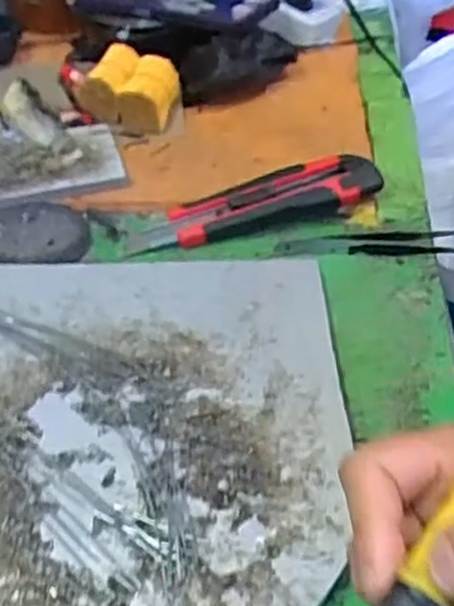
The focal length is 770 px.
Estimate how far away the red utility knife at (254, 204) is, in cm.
49.9
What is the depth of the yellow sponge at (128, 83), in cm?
59.3
